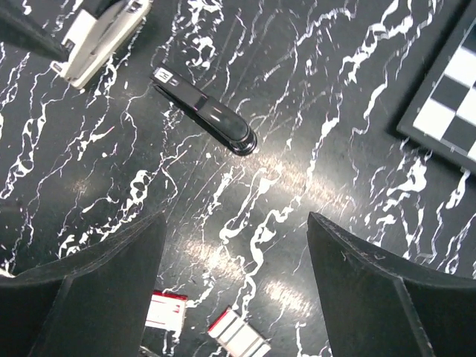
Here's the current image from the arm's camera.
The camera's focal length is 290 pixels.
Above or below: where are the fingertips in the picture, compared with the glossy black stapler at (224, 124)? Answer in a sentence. In the picture, the fingertips are below the glossy black stapler at (224, 124).
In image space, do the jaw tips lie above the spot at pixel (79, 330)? Yes.
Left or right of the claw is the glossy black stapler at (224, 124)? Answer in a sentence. To line up with the glossy black stapler at (224, 124), the gripper must shift left.
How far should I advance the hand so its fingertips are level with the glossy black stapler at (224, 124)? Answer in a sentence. Along the tool axis, the glossy black stapler at (224, 124) sits beyond the tool tip by 0.167 m.
